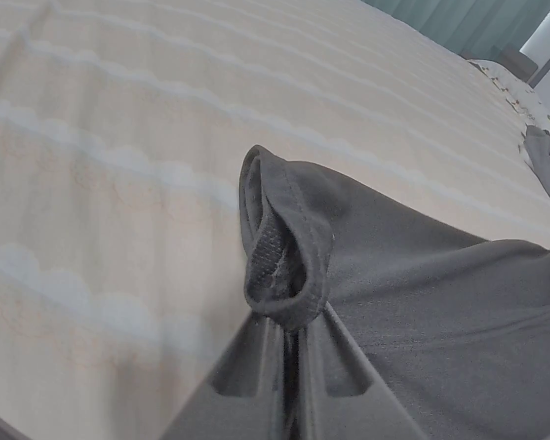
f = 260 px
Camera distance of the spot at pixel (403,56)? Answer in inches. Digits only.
17.8
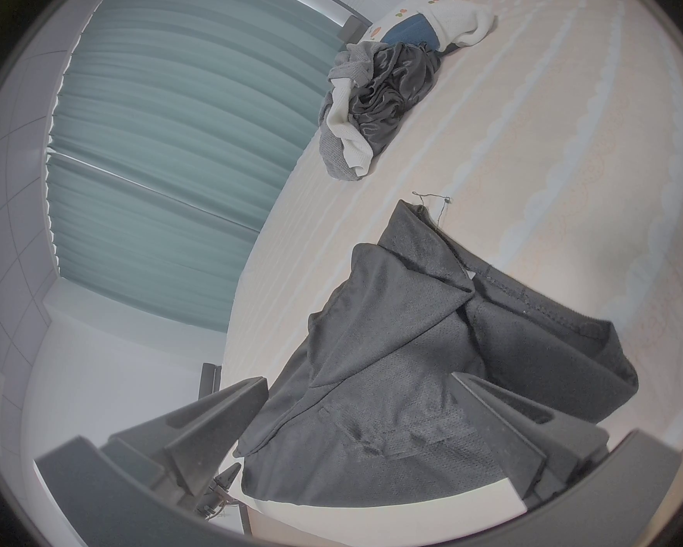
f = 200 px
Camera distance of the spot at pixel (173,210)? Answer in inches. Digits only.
54.2
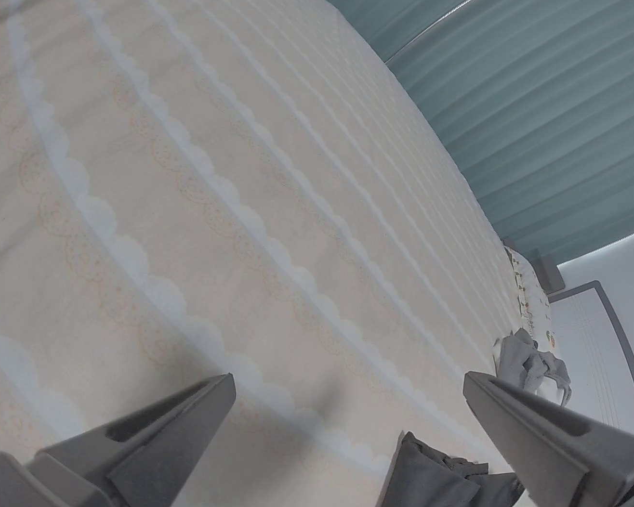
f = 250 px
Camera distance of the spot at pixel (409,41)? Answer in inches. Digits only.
41.4
